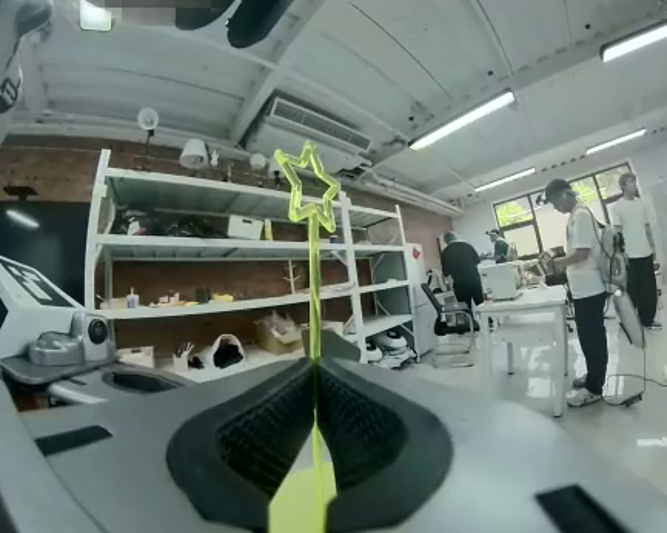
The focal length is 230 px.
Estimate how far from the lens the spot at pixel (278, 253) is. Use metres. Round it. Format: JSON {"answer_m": 2.23}
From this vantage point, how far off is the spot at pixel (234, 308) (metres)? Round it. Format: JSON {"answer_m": 1.59}
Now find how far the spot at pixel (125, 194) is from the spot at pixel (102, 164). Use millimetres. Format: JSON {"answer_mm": 367}
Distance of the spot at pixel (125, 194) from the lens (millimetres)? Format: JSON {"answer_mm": 1345}
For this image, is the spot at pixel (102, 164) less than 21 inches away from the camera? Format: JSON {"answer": false}
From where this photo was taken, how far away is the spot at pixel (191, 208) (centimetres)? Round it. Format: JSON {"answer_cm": 192}
